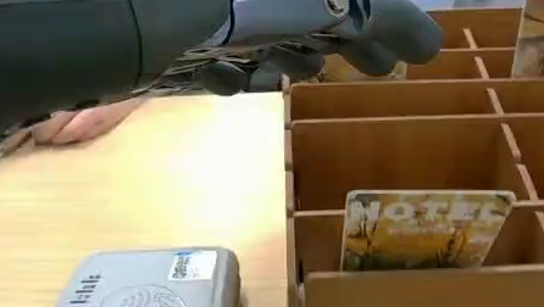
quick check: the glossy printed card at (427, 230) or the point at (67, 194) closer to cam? the glossy printed card at (427, 230)
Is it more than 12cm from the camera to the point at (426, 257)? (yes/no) yes
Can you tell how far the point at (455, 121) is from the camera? approximately 23.1cm
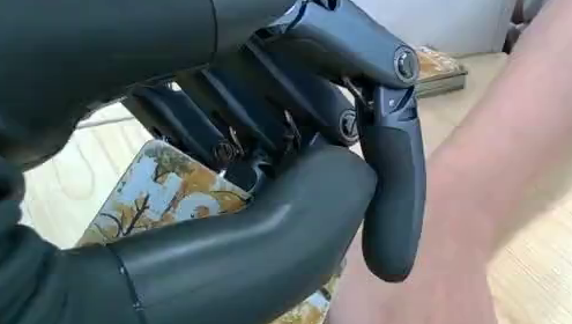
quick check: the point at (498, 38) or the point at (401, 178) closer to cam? the point at (401, 178)
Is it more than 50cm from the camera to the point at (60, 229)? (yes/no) no
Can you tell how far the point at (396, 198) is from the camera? approximately 13.0cm
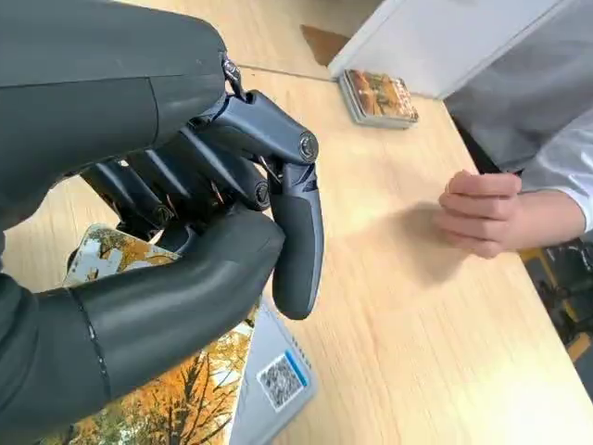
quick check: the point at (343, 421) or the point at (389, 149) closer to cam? the point at (343, 421)
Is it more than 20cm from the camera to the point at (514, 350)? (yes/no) yes
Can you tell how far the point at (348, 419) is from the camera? approximately 25.8cm
